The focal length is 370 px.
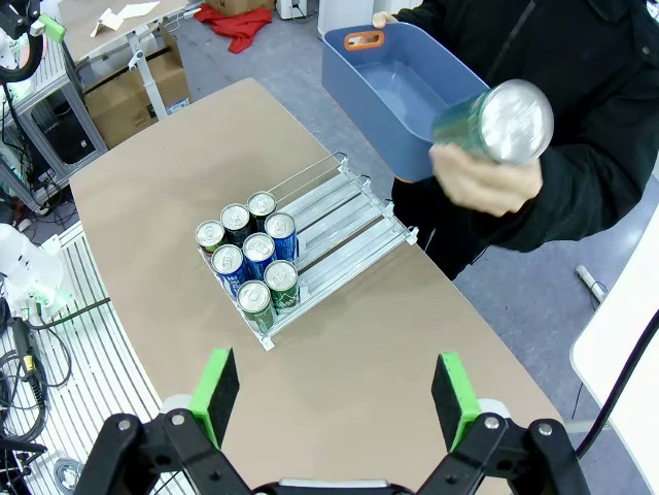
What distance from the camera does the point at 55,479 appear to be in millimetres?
589

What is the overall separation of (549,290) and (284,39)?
8.032ft

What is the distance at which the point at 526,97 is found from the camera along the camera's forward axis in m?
0.248

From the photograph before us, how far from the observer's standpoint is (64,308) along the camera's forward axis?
0.798 meters

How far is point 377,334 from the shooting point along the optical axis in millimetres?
677

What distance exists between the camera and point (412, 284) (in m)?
0.723

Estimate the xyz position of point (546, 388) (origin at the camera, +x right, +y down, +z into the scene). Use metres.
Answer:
(1.065, 0.635, 1.511)

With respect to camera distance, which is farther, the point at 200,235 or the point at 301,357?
the point at 301,357

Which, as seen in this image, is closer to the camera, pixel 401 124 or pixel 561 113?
pixel 401 124

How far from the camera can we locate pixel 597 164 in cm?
43.9

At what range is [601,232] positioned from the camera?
189.6 cm

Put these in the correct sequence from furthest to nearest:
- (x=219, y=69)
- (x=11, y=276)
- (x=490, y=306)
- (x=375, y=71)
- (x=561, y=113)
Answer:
(x=219, y=69) > (x=490, y=306) > (x=11, y=276) > (x=375, y=71) > (x=561, y=113)

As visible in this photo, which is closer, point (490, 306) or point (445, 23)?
point (445, 23)

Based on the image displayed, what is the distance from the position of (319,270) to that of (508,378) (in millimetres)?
434

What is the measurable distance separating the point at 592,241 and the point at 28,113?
3153 millimetres

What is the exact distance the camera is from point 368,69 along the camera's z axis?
0.601 m

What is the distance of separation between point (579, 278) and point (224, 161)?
1940 mm

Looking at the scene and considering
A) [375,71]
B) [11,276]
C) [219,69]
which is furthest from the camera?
[219,69]

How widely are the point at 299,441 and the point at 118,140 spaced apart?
1965mm

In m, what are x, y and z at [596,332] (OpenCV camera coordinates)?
(0.623, 0.173, 0.687)

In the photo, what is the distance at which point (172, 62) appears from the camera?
1.740 meters

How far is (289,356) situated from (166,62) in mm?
1869

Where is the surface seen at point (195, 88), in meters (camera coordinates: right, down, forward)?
(-0.875, -1.117, 2.166)
